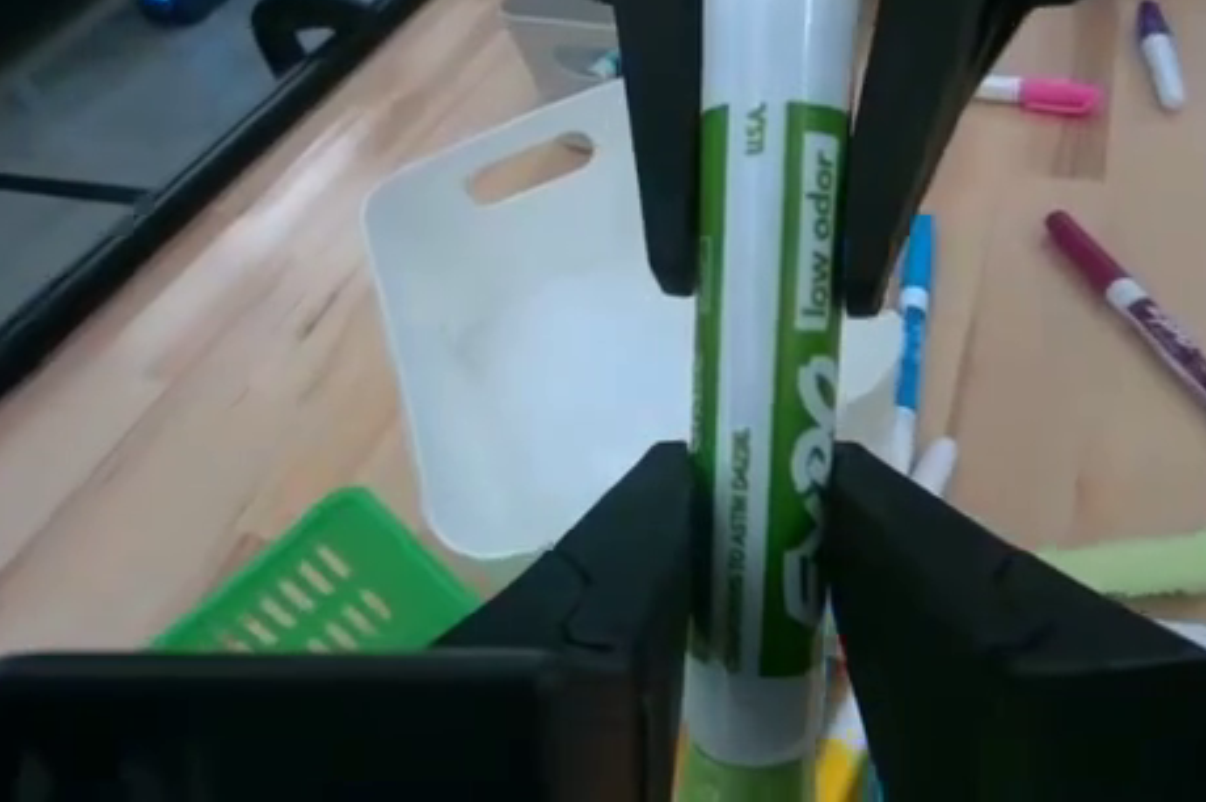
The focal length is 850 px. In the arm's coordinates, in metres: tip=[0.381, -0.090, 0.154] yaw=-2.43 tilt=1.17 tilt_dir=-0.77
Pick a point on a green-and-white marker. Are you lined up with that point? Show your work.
Green-and-white marker: pixel (764, 305)
Spot straight below the gripper: (763, 487)
Error right in the picture ≈ 0.005 m
Error up in the picture ≈ 0.002 m
Picture right, in the arm's axes = (cos(yaw), sin(yaw)) = (cos(-2.43), sin(-2.43)) = (-0.757, -0.653)
Picture up, in the arm's axes = (-sin(yaw), cos(yaw)) = (0.653, -0.757)
Move = error right × picture right + error up × picture up = 0.005 × (-0.757, -0.653) + 0.002 × (0.653, -0.757) = (-0.002, -0.005) m
Target = tip + move = (0.381, -0.090) + (-0.002, -0.005) = (0.379, -0.095) m
Distance to move = √((-0.002)² + (-0.005)²) = 0.005 m
Lined up (within 0.02 m)? 0.005 < 0.02, so yes
